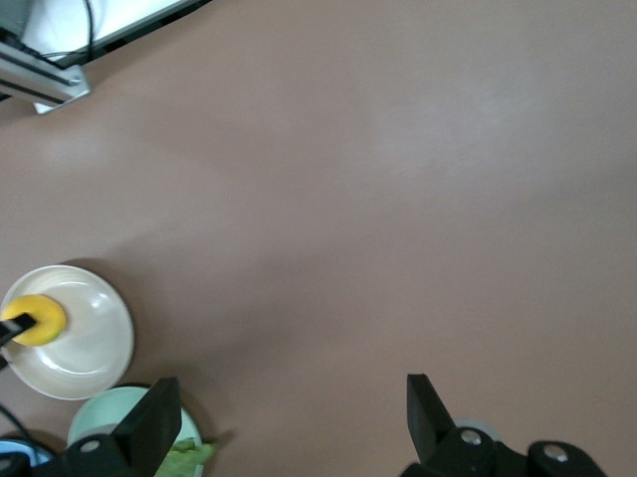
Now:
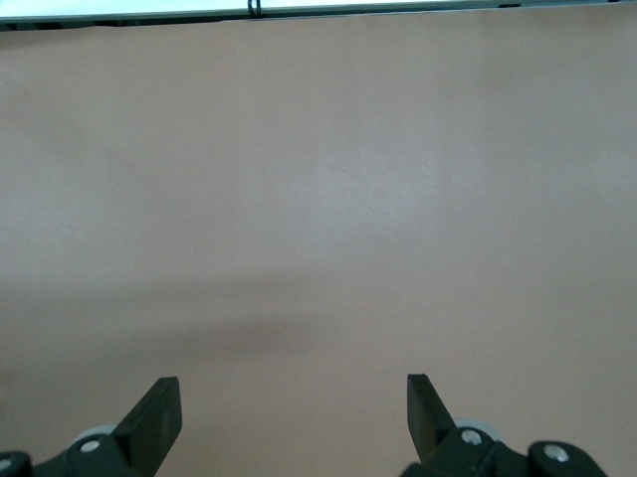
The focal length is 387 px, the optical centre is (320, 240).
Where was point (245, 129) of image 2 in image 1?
[423, 64]
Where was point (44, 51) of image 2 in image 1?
[168, 56]
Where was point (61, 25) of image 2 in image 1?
[176, 20]
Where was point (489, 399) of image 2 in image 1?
out of view
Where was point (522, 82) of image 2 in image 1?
out of view
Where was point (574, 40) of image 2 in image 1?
out of view
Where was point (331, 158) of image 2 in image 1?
[543, 62]
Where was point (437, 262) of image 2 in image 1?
out of view
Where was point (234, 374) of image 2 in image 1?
[491, 357]
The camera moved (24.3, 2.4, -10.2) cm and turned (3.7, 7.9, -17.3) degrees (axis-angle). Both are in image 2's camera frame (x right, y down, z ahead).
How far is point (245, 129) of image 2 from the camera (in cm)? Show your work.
Same point in image 1: (423, 64)
Lens distortion: small
Corrected for the turn = (423, 64) rotated by (-3.7, -7.9, 17.3) degrees = (407, 127)
Parallax in x = 407 - 245 = 162 px
Pixels from centre = 407 - 320 = 87 px
Depth = (focal length × move right - pixels from centre × move ahead) / parallax = (387 × 24.3 - 87 × (-10.2)) / 162 = (9404.1 - (-887.4)) / 162 = 10291.5 / 162 = 63.5 cm
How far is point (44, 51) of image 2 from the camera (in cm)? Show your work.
Same point in image 1: (168, 56)
Lens distortion: small
Corrected for the turn = (168, 56) rotated by (-3.7, -7.9, 17.3) degrees = (171, 31)
Parallax in x = 171 - 44 = 127 px
Pixels from centre = 171 - 320 = -149 px
Depth = (focal length × move right - pixels from centre × move ahead) / parallax = (387 × 24.3 - (-149) × (-10.2)) / 127 = (9404.1 - 1519.8) / 127 = 7884.3 / 127 = 62.1 cm
